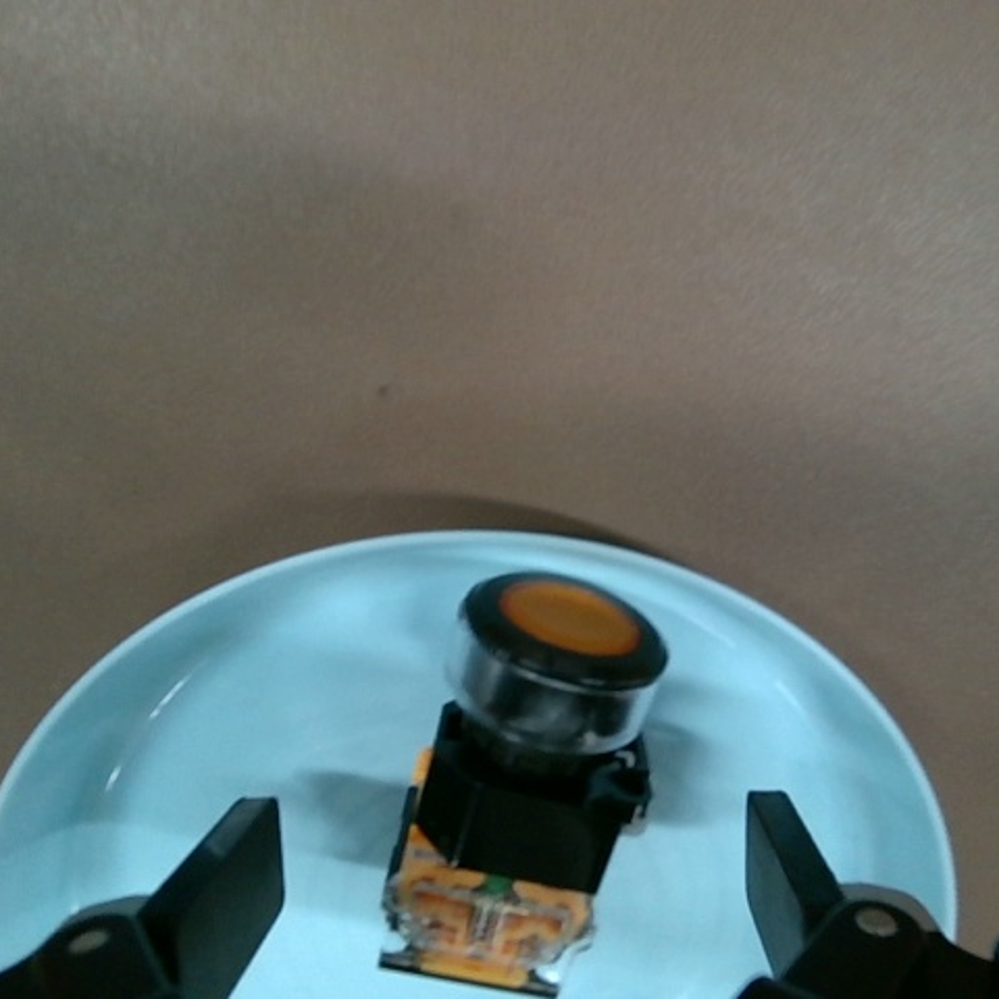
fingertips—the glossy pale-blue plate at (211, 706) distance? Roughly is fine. Around 6 centimetres
